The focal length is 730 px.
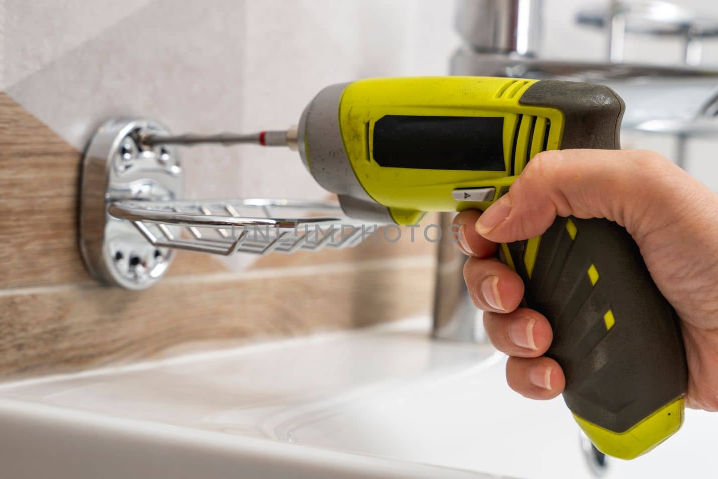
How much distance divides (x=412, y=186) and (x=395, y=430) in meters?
0.18

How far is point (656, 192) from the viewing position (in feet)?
1.16

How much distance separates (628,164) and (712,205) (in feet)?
0.18

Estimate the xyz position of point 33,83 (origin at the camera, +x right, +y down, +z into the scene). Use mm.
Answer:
(-202, -97, 446)

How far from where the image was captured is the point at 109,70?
495 mm

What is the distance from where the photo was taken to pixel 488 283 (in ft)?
1.43

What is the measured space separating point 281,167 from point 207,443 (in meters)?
0.36

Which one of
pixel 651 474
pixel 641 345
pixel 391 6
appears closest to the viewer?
pixel 641 345

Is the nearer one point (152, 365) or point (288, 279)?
point (152, 365)

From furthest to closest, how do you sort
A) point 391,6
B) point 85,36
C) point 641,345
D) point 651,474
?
point 391,6 → point 651,474 → point 85,36 → point 641,345

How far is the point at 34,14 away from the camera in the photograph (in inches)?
17.4

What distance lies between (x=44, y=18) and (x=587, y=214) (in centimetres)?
34

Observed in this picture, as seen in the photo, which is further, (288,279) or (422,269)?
(422,269)

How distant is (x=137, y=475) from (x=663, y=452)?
0.43m

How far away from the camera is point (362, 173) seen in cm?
41

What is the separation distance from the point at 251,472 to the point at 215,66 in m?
0.35

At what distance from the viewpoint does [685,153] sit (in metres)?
1.09

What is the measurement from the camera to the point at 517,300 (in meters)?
0.43

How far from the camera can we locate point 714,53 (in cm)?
141

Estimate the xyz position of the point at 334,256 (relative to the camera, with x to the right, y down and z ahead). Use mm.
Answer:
(-24, 17, 724)

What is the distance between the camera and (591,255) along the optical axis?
373 mm

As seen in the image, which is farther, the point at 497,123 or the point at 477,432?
the point at 477,432

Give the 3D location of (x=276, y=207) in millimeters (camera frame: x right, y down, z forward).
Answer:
(-66, -26, 582)
